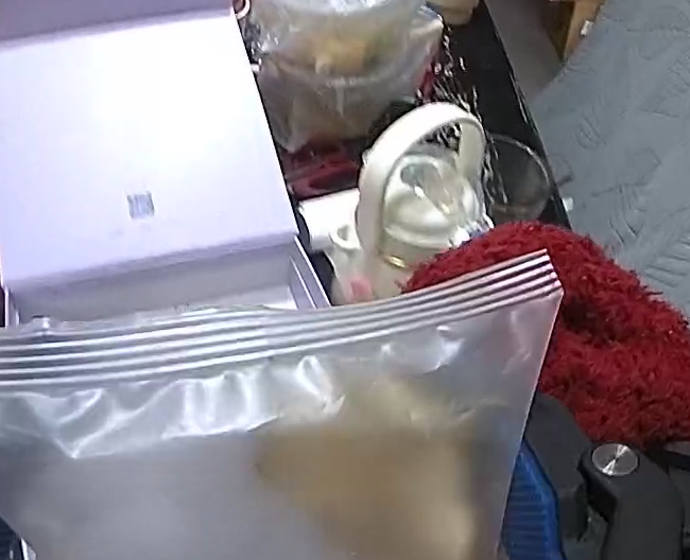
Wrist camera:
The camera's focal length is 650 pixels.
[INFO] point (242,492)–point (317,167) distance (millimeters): 553
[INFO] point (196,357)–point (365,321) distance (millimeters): 24
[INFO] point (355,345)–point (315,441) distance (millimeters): 14
